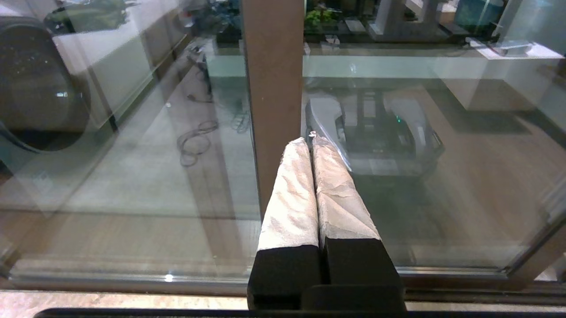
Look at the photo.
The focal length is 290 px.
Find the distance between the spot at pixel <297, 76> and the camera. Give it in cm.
The depth is 24.8 centimeters.
